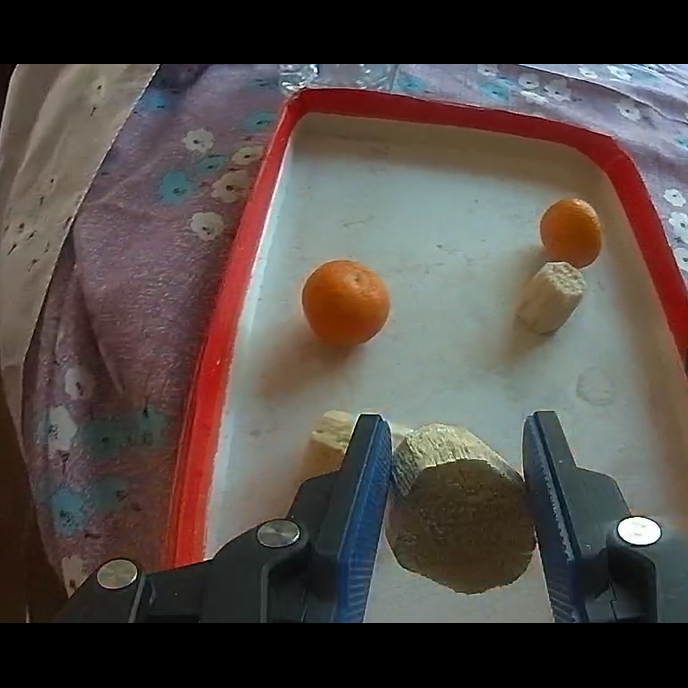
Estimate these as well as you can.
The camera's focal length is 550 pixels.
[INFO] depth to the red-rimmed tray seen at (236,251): 22.2 centimetres
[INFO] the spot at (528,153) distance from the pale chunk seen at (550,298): 13.2 centimetres
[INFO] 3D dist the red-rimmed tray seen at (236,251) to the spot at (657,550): 19.2 centimetres
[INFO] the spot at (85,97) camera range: 32.5 centimetres
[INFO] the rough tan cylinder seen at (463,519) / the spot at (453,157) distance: 25.2 centimetres
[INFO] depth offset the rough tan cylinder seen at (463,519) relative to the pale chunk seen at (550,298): -11.6 centimetres
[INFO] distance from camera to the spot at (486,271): 26.0 centimetres
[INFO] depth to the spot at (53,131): 32.4 centimetres
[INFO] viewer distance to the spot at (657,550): 6.5 centimetres
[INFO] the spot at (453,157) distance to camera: 30.8 centimetres
